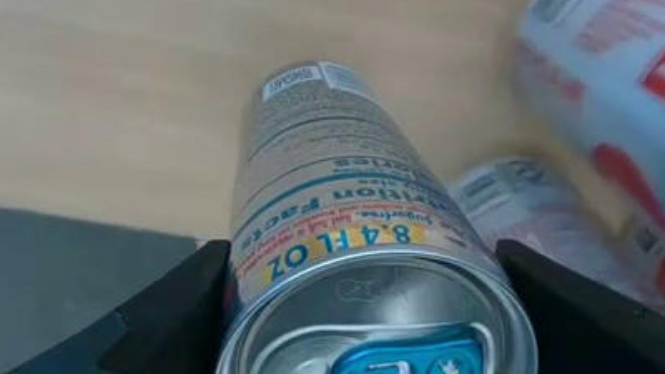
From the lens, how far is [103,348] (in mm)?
65

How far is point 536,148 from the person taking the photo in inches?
9.45

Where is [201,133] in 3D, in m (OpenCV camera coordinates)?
(-0.055, -0.022, 0.228)

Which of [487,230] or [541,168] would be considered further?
[541,168]

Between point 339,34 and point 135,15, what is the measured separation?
77 millimetres

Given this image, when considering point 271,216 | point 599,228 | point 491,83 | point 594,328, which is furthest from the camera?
point 491,83

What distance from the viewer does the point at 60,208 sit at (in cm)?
24.2

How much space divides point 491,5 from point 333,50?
62 millimetres

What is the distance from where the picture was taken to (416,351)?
0.085 m

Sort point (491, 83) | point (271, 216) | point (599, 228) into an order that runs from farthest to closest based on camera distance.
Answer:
point (491, 83)
point (599, 228)
point (271, 216)

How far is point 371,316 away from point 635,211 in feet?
0.327

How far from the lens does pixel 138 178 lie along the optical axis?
23.8 cm

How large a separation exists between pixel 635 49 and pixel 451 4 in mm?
82

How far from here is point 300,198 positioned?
0.309ft

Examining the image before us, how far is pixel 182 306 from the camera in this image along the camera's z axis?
0.251 ft

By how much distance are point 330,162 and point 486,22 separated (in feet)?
0.442

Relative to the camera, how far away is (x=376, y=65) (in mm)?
216

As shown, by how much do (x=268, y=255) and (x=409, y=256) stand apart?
2.2cm

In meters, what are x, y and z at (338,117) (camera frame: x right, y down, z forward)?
(0.001, -0.017, 0.132)

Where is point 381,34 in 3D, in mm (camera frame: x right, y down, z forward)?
(19, -59, 210)

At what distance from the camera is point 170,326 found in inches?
2.79

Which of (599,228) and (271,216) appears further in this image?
(599,228)
